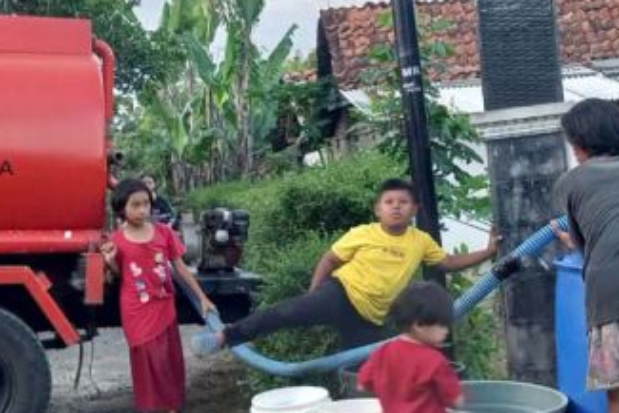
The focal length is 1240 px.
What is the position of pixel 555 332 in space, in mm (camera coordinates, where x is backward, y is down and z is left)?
(-5924, 601, -1174)

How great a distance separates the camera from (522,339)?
20.0ft

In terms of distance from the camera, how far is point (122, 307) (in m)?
6.89

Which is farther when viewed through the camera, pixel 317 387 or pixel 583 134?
pixel 317 387

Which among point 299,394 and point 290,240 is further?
point 290,240

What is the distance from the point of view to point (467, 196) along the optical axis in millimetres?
8402

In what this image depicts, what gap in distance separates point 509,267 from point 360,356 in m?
0.94

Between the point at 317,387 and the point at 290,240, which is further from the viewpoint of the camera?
the point at 290,240

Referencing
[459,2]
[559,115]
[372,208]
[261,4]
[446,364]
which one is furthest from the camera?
[459,2]

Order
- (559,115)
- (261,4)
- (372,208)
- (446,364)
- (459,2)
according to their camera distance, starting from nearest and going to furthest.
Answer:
(446,364)
(559,115)
(372,208)
(261,4)
(459,2)

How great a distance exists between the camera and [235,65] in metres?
15.5

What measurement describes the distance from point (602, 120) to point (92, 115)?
9.69 ft

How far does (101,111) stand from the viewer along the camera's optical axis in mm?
6834

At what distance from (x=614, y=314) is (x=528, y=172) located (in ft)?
4.57

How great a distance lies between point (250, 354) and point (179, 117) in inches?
413

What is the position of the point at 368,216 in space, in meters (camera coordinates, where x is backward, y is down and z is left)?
(-7.66, 0.06, -0.36)

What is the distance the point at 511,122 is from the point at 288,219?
91.9 inches

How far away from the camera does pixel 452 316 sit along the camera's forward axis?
4.69 metres

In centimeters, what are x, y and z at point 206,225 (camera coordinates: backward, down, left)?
(-742, 11, 61)

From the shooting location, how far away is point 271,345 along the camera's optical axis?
6.91 metres

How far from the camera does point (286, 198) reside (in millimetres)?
7963

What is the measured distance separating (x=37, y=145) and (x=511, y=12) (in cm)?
261

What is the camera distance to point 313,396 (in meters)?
6.09
